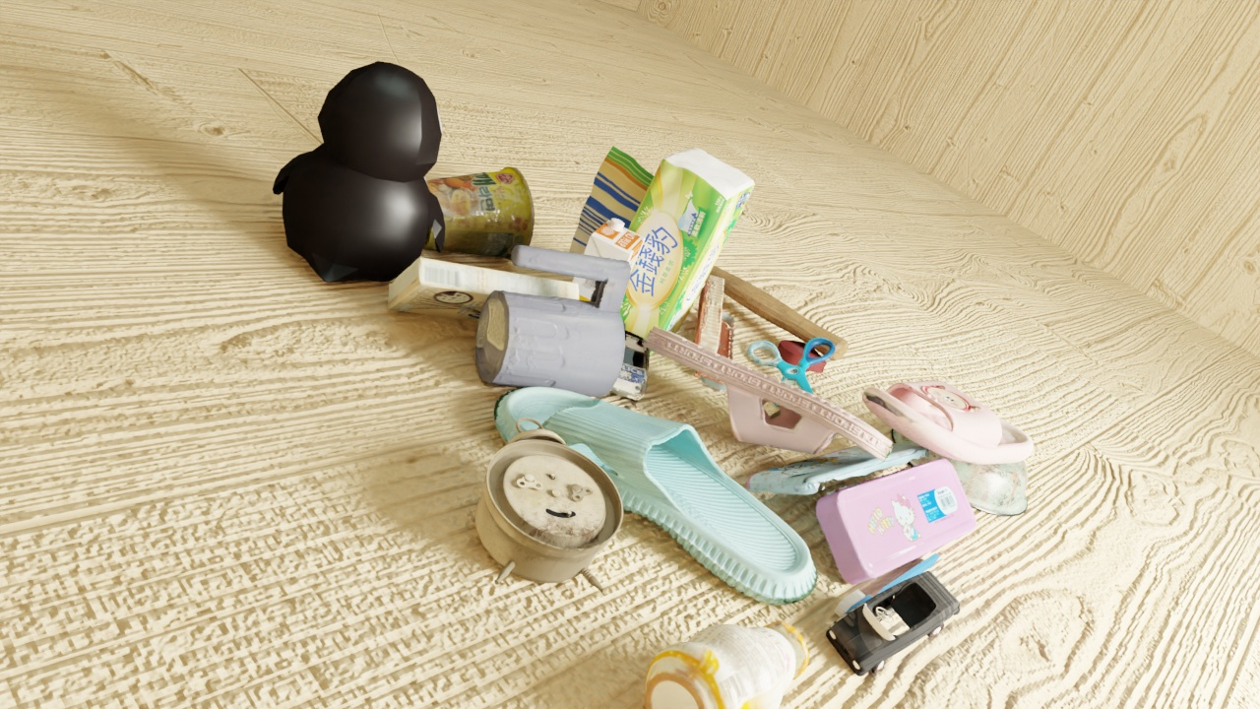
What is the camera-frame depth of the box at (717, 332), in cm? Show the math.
Opposite edges: (718, 276), (710, 388)
Actual span parallel to the image plane ≈ 12.1 cm
Span in pixels = √((718 - 710)² + (388 - 276)²) = 112 px
Focal length ≈ 900 px
Depth = focal length × actual span / span in pixels = 900 × 12.1 / 112 = 97.2 cm
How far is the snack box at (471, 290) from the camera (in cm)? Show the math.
Opposite edges: (396, 277), (576, 298)
Actual span parallel to the image plane ≈ 16.1 cm
Span in pixels = √((576 - 396)² + (298 - 277)²) = 181 px
Depth = focal length × actual span / span in pixels = 900 × 16.1 / 181 = 80.1 cm
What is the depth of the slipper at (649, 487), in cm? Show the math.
Opposite edges: (507, 392), (812, 589)
Actual span parallel to the image plane ≈ 27.4 cm
Span in pixels = √((812 - 507)² + (589 - 392)²) = 363 px
Depth = focal length × actual span / span in pixels = 900 × 27.4 / 363 = 67.9 cm
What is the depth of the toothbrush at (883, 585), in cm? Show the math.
Opposite edges: (835, 608), (938, 553)
Actual span parallel to the image plane ≈ 9.2 cm
Span in pixels = √((938 - 835)² + (608 - 553)²) = 117 px
Depth = focal length × actual span / span in pixels = 900 × 9.2 / 117 = 70.8 cm
